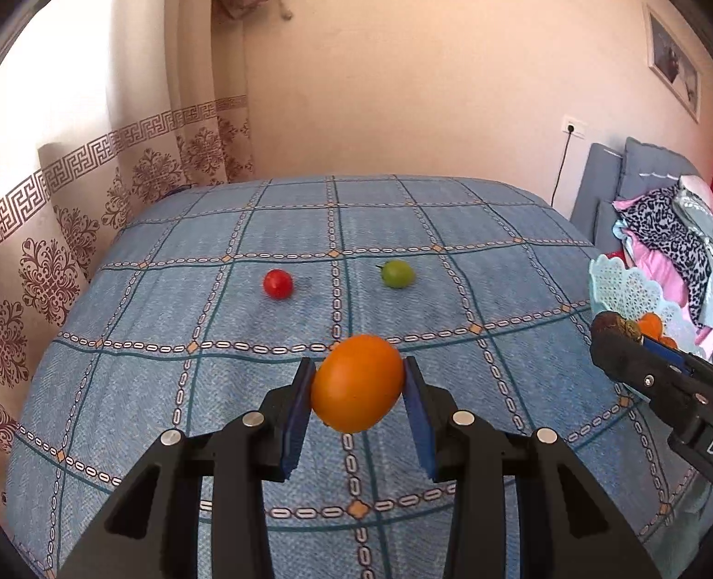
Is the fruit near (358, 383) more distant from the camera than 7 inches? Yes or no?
no
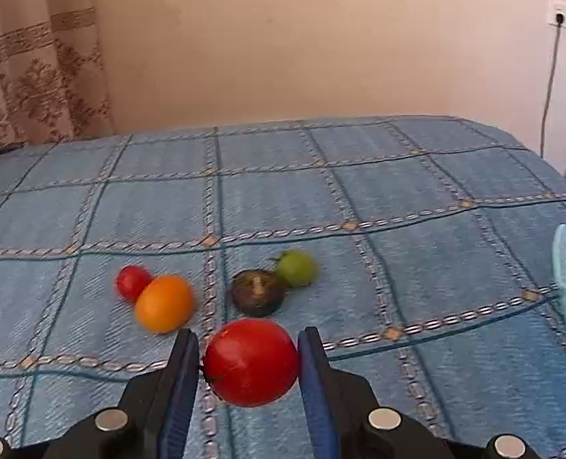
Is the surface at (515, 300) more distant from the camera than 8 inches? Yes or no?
yes
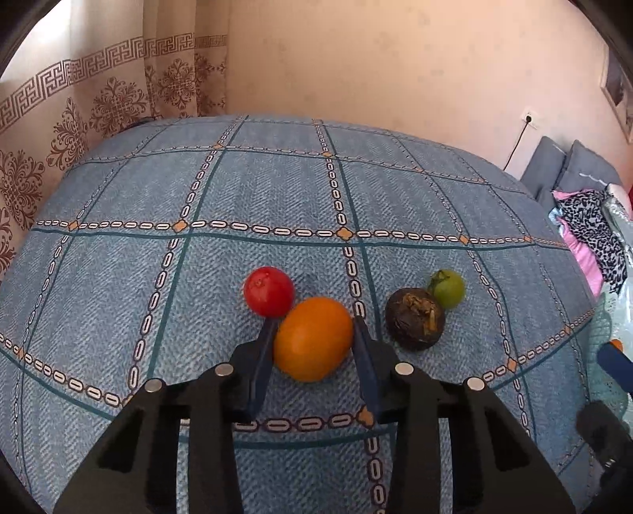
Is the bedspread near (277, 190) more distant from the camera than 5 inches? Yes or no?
yes
